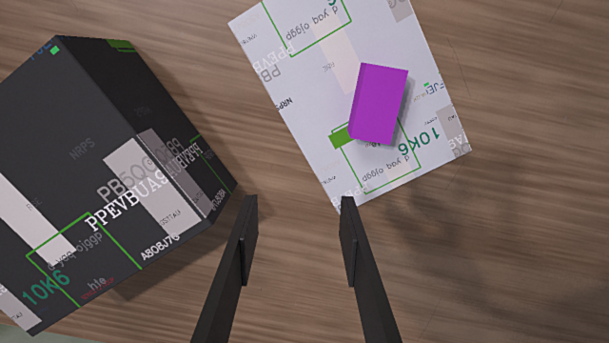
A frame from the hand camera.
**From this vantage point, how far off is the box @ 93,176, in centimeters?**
Depth: 22.2 cm.

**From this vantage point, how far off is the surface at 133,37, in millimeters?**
270 mm from the camera.

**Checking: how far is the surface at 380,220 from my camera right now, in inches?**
Its depth is about 12.5 in.

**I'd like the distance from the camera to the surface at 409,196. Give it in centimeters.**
It's roughly 30.9 cm from the lens.

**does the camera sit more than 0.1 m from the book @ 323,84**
yes

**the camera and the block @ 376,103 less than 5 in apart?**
no

